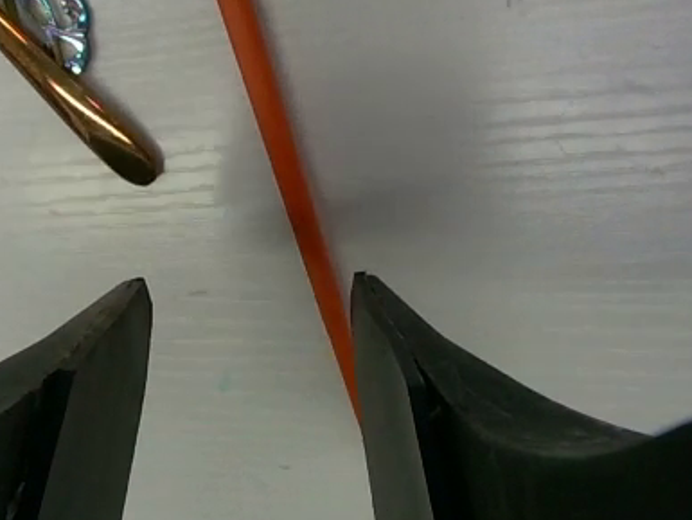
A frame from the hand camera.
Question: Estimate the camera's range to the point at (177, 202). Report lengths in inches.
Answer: 6.8 in

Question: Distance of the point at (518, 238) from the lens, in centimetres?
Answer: 16.9 cm

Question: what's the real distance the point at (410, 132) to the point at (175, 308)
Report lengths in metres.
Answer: 0.078 m

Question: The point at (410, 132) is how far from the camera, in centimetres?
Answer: 16.0 cm

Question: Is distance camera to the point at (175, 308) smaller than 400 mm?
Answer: yes

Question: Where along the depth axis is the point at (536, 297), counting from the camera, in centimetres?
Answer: 17.6 cm

